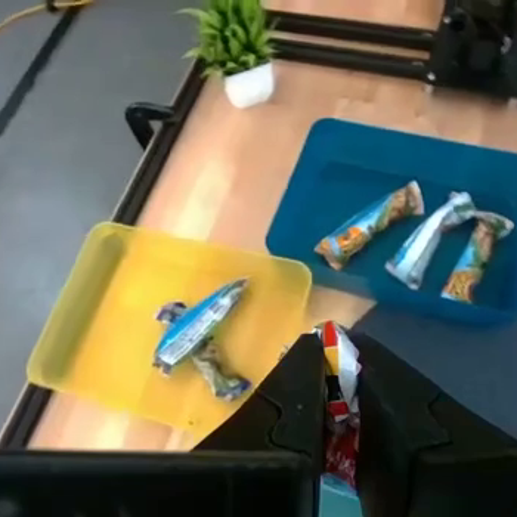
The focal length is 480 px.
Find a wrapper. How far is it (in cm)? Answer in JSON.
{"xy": [401, 204], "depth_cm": 53.8}
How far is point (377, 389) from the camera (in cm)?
7.5
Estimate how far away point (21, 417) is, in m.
0.510
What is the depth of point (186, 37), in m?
2.026
